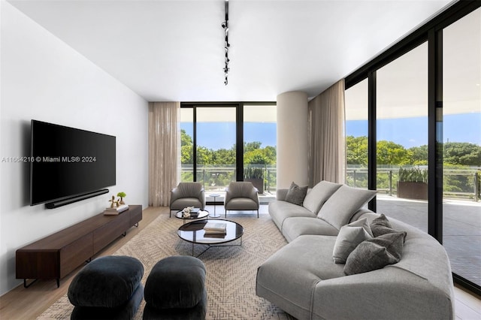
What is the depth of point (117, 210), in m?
3.398
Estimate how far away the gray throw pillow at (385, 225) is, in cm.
189.8
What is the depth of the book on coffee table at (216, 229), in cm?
290.6
